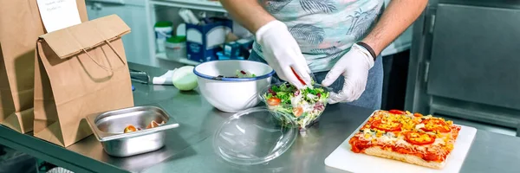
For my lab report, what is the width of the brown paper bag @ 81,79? 0.25 metres
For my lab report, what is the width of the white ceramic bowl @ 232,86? 0.18 metres
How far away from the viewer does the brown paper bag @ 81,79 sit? 1.77 metres
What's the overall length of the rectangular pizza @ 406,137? 0.22 metres
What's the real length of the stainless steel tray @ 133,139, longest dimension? 0.19 metres
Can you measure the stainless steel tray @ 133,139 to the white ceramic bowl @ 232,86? 0.30 metres
